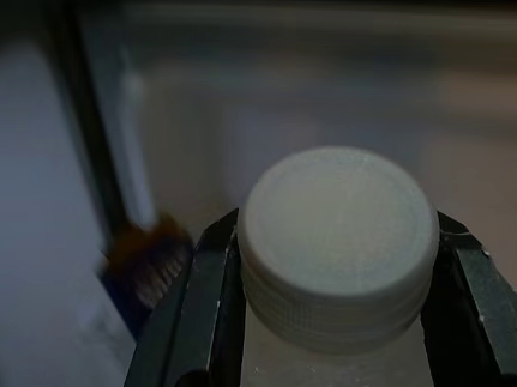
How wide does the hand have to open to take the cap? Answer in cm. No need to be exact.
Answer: The true width of the cap is 3 centimeters.
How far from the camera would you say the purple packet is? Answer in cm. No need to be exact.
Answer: From the lens, the purple packet is about 20 centimeters away.
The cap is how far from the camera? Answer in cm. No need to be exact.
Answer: The estimated depth of the cap from the camera is 8 centimeters.
